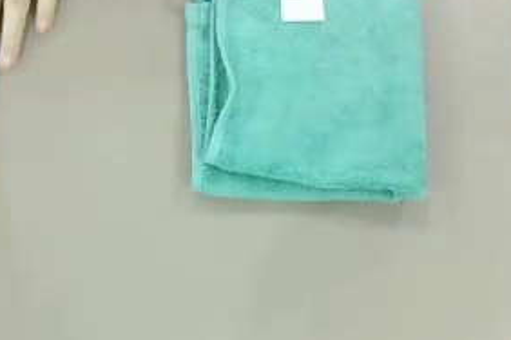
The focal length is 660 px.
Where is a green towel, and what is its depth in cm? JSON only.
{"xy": [307, 111], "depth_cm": 46.7}
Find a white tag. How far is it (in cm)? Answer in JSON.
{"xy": [303, 4], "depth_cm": 47.8}
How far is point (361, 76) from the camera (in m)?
0.468
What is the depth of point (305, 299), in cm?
48.3
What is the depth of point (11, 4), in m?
0.484
